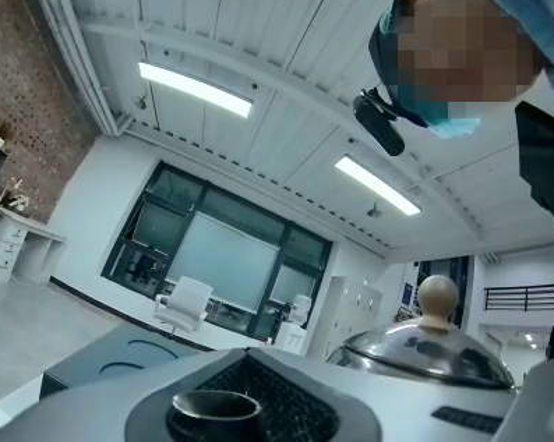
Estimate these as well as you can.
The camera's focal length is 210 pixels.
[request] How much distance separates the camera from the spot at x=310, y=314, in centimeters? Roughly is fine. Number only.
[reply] 348
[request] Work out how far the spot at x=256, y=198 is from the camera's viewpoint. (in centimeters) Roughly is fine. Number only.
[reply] 365
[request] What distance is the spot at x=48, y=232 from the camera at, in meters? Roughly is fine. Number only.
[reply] 1.69
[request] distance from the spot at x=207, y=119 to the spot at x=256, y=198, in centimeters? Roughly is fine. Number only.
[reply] 153
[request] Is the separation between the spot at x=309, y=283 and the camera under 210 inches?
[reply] yes
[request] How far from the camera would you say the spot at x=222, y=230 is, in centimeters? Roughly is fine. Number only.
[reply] 341
